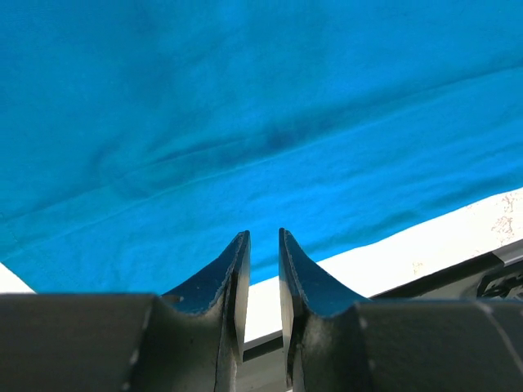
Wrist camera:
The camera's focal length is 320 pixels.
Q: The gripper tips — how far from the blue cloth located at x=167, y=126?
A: Approximately 2.9 in.
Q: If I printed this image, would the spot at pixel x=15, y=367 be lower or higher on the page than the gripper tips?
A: Lower.
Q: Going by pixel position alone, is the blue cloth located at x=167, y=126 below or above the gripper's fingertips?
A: Above.
